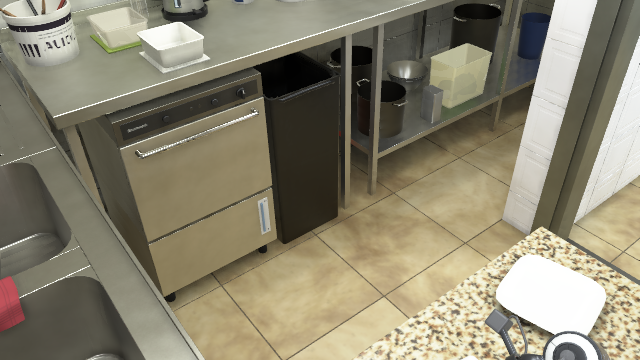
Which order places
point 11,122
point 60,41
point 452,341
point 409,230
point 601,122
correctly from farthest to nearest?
point 409,230
point 601,122
point 60,41
point 11,122
point 452,341

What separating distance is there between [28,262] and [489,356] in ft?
3.901

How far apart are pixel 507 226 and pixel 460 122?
92.6cm

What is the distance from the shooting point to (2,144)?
1445 mm

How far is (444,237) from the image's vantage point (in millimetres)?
2408

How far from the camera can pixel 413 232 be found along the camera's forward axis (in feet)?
8.001

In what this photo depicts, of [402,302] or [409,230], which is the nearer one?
[402,302]

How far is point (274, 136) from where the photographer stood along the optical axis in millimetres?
2038

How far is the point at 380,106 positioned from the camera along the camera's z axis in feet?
8.281

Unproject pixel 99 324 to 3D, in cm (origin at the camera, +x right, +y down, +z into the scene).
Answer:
(-46.8, 30.7, 113.0)

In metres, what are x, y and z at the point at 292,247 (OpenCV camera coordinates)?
(-0.123, 0.302, 2.383)

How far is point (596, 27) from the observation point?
177.8 cm

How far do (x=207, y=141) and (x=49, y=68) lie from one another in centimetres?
56.3

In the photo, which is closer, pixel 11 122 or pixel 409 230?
pixel 11 122

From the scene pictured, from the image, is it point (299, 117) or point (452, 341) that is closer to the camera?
point (452, 341)

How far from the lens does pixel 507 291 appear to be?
951 millimetres

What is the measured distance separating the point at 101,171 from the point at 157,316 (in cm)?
128.3

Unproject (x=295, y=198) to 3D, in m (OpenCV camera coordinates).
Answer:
(-0.105, 0.079, 2.281)

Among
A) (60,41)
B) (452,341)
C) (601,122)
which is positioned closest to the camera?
(452,341)

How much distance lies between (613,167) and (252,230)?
1.655 m

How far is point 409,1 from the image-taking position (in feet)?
7.166

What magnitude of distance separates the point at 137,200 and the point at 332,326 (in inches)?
33.92

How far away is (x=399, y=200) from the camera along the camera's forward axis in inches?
103.31
